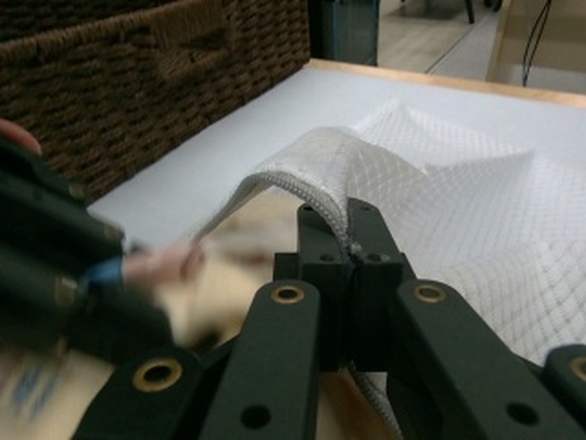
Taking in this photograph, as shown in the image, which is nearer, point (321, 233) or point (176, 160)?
point (321, 233)

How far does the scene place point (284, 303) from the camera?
7.0 centimetres

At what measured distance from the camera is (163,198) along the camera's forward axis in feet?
1.003

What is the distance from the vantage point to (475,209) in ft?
0.831

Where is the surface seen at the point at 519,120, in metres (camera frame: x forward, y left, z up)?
(0.341, -0.200, 0.088)

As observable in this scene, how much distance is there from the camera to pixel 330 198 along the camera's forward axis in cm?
9.8

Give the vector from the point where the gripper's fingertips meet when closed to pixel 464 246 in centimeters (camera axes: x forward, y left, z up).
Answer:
(11.9, -8.7, -0.9)

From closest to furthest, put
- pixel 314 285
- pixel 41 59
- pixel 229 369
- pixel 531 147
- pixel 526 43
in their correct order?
pixel 229 369
pixel 314 285
pixel 41 59
pixel 531 147
pixel 526 43

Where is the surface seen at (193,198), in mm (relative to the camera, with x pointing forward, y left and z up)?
(301, 74, 16)

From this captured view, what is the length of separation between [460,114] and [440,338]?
1.133 ft

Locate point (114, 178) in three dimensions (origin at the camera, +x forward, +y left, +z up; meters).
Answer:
(0.319, 0.140, 0.032)

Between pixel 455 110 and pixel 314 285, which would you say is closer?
pixel 314 285

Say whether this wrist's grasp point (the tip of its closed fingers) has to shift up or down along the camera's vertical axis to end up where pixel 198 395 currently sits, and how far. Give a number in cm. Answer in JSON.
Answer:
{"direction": "down", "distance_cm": 1.8}

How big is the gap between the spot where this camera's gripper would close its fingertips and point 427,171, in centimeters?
19.1

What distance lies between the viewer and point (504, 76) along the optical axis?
1260mm

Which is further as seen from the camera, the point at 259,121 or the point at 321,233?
the point at 259,121

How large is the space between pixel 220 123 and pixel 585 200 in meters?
0.308

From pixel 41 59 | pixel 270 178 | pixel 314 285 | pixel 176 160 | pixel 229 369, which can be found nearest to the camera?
pixel 229 369

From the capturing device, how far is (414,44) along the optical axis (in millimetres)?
2084

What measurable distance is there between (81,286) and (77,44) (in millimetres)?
224

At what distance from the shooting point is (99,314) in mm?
106

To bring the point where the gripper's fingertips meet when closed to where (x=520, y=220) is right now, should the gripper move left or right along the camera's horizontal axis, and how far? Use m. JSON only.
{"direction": "right", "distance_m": 0.129}

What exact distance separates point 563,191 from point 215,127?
296 mm

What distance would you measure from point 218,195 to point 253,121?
11.6 centimetres

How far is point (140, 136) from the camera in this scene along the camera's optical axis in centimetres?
32.9

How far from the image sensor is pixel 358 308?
82 mm

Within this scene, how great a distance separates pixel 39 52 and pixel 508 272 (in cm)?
30.1
